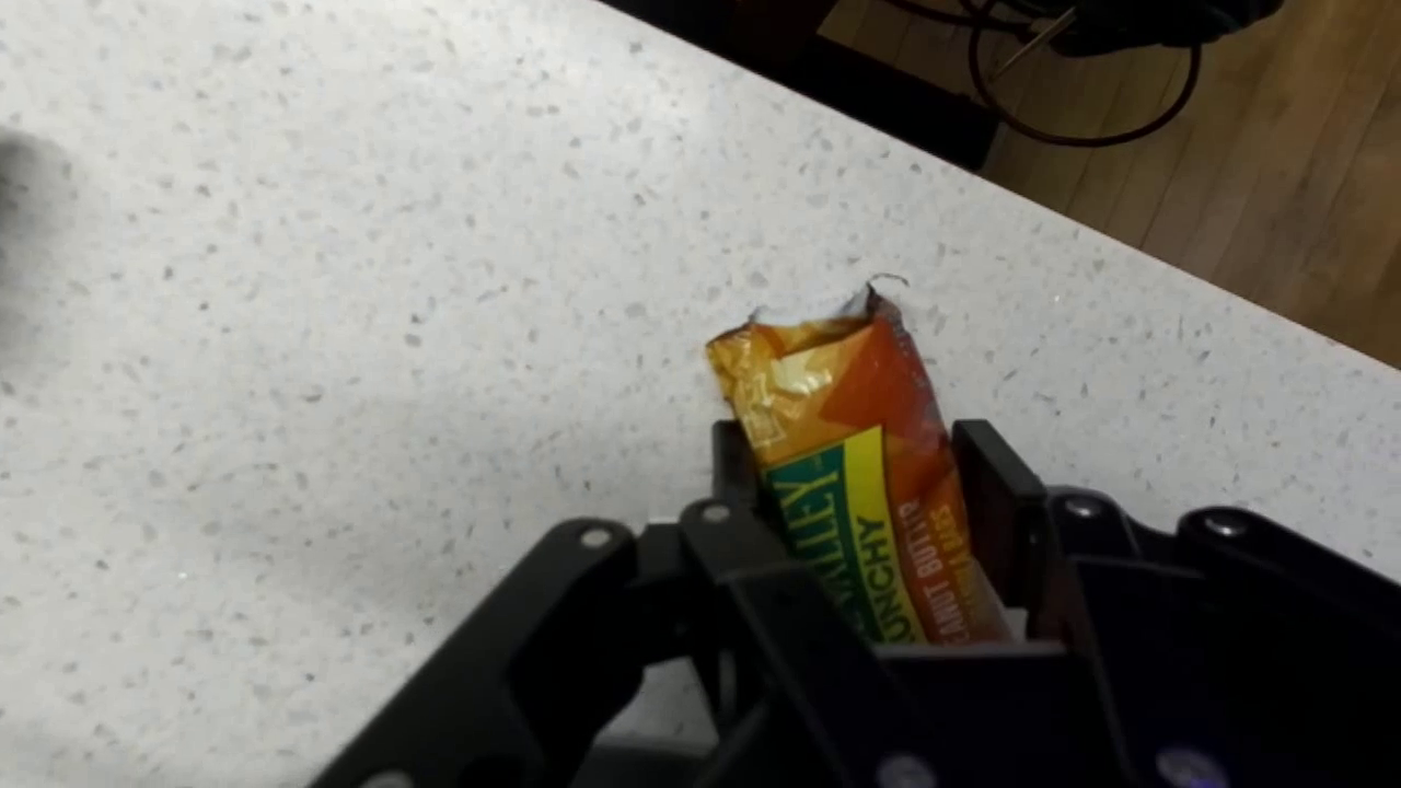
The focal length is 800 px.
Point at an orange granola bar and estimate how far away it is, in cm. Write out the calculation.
Location: (853, 461)
Opposite edges: (780, 514), (951, 449)
Size in the image = √((951 − 780)² + (514 − 449)²) = 183 px
True size ≈ 3.6 cm
Depth = focal length × true size / size in the image = 800 × 3.6 / 183 = 15.7 cm
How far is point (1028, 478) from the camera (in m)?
0.141
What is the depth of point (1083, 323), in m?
0.181
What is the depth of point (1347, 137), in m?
1.122
